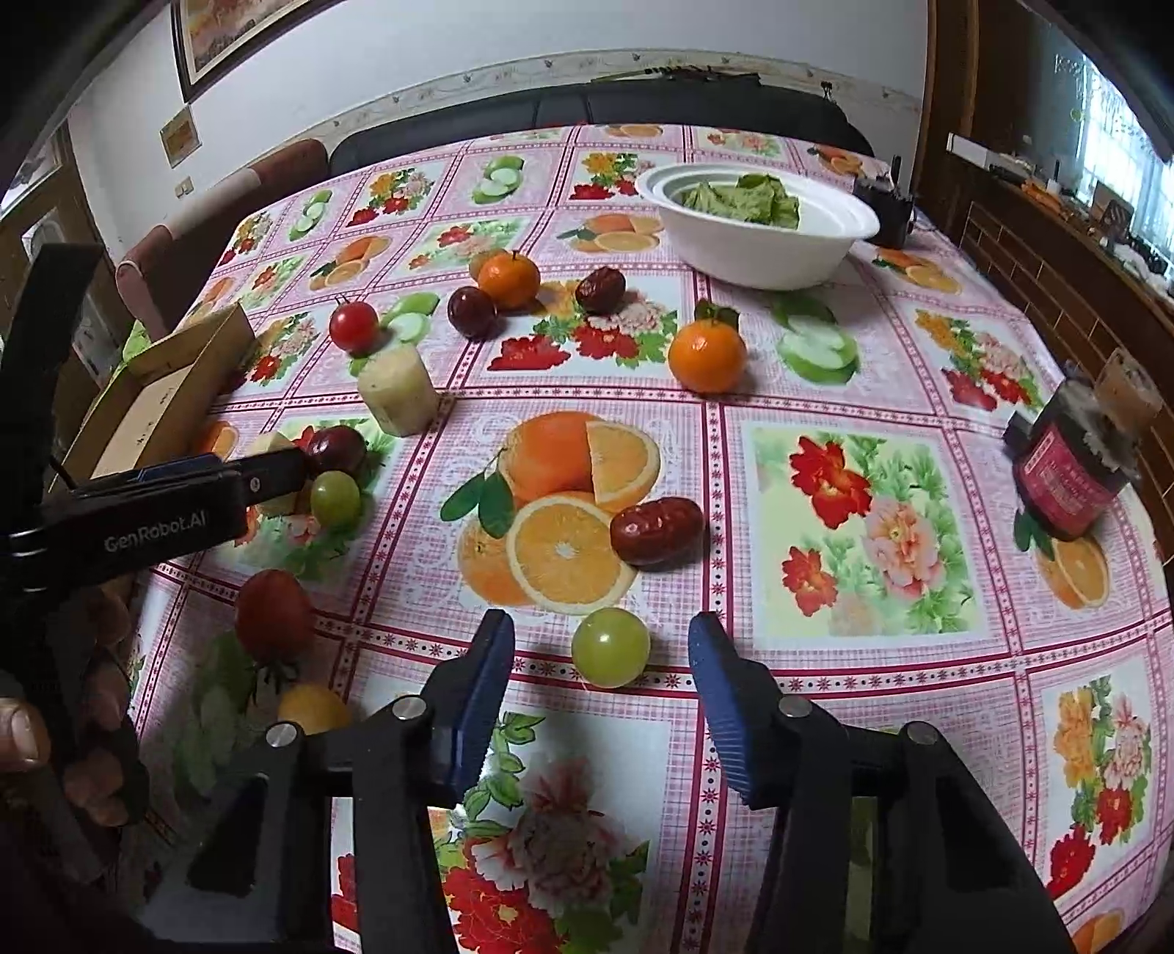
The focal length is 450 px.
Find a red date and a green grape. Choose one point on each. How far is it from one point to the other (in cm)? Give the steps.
Red date: at (657, 530), depth: about 13.8 cm
Green grape: at (611, 648), depth: about 11.4 cm
Offset in the image plane: about 3.3 cm
Depth offset = 13.8 - 11.4 = 2.4 cm
Straight-line distance = sqrt(offset in the image plane^2 + depth offset^2) = sqrt(3.3^2 + 2.4^2) = 4.1 cm
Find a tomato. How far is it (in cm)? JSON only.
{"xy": [274, 613], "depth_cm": 11.9}
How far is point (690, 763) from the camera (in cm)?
11.0
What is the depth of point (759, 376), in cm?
19.8
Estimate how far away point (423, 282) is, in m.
0.278
